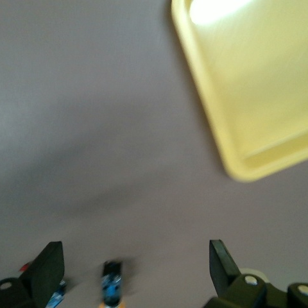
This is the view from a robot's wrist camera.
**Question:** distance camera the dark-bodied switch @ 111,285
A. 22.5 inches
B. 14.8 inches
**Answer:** B.

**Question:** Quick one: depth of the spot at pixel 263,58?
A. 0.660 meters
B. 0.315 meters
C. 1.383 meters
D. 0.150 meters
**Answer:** B.

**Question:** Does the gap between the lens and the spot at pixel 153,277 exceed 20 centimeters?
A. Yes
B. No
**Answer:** A.

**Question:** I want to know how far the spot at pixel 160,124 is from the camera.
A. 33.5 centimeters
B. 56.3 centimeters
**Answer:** A.

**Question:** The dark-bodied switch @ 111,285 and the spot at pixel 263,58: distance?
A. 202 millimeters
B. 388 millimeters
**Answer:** B.

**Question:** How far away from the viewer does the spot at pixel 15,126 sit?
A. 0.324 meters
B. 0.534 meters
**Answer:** A.

